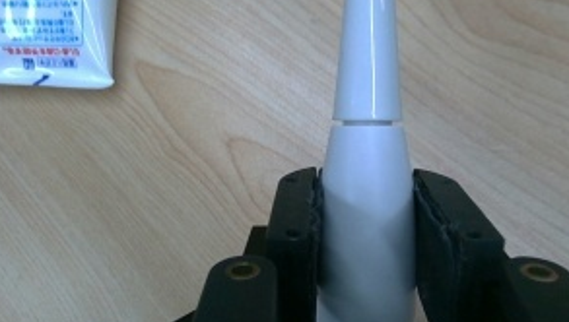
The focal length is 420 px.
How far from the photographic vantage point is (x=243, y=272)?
72 mm

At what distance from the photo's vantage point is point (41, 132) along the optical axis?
189 millimetres

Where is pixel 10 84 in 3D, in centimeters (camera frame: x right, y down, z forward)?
(-12.0, -3.3, 19.9)

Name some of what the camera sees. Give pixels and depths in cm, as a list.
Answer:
- white electric toothbrush (368, 198): 8.8 cm

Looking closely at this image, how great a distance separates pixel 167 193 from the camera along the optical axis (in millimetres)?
169

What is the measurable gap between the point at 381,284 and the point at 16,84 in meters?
0.177

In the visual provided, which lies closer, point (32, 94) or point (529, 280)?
point (529, 280)

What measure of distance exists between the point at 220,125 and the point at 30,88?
9.1 cm

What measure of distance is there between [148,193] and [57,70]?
6.7 cm

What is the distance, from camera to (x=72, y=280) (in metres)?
0.169

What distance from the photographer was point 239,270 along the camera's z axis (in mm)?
72

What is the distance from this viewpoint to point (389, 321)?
88 mm

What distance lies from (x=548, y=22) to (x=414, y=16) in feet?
0.164

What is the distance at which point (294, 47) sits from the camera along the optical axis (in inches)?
6.79

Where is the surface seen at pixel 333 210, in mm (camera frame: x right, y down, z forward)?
(11, 11, 91)

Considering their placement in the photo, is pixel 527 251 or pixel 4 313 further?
pixel 4 313

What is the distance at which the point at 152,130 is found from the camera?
177mm

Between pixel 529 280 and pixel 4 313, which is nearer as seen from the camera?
pixel 529 280
